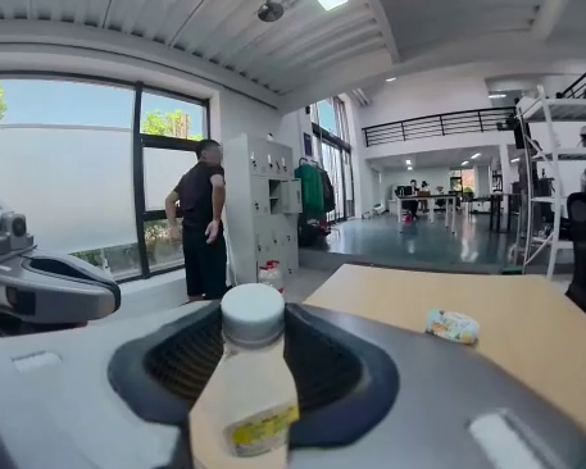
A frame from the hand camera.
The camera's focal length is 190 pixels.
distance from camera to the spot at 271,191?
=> 2203 millimeters
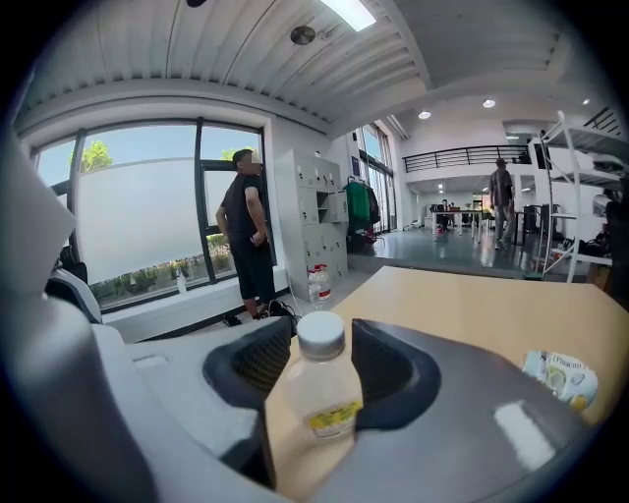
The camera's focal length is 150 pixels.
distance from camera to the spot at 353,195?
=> 2511 millimeters
